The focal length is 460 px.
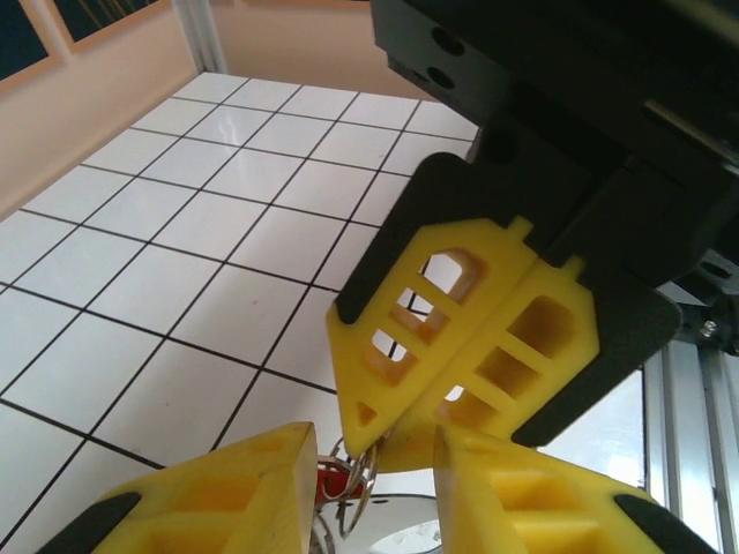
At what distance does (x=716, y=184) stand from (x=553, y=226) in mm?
24

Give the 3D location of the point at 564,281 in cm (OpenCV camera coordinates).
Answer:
(3.4, 0.0, 8.0)

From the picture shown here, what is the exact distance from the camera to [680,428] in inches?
13.24

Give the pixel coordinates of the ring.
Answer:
[364,474]

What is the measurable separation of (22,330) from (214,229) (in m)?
0.206

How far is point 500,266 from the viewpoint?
0.082m

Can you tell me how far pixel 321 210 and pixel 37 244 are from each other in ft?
1.060

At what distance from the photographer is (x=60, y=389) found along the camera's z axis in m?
0.385

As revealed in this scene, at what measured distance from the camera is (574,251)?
3.02 inches

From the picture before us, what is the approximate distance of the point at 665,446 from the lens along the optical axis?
32.9 centimetres

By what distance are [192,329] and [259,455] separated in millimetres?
374

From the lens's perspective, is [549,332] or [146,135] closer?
[549,332]

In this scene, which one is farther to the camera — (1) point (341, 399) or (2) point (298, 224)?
(2) point (298, 224)

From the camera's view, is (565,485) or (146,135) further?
(146,135)

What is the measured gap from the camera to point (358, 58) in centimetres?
74.5

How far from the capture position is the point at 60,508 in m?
0.320

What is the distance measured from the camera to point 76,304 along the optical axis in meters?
0.448

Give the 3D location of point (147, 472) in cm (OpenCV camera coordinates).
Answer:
(-16.2, 14.3, 33.4)
